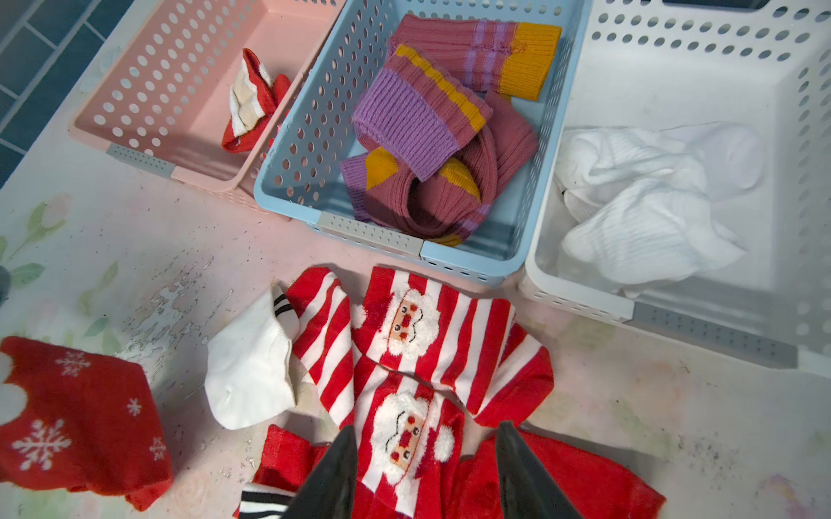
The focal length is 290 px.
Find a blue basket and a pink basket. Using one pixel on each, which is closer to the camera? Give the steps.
Blue basket: at (301, 190), depth: about 27.2 cm
Pink basket: at (154, 116), depth: about 33.0 cm
Depths: 27.2 < 33.0
Closer to the camera: blue basket
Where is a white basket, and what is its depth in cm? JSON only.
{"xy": [676, 65], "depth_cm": 30.1}
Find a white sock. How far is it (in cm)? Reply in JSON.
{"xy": [249, 392], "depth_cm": 24.9}
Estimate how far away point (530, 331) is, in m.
0.256
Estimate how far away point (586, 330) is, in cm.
25.0
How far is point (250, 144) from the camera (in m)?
0.325
